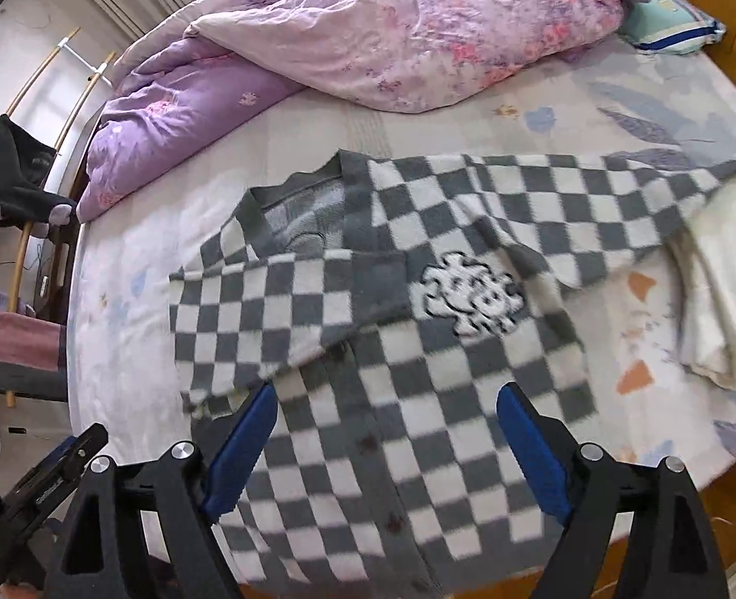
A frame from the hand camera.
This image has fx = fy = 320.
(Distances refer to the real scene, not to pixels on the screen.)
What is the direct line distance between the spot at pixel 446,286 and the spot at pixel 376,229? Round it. 12 cm
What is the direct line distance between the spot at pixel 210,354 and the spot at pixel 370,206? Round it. 32 cm
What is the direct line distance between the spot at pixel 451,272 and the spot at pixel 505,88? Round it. 36 cm
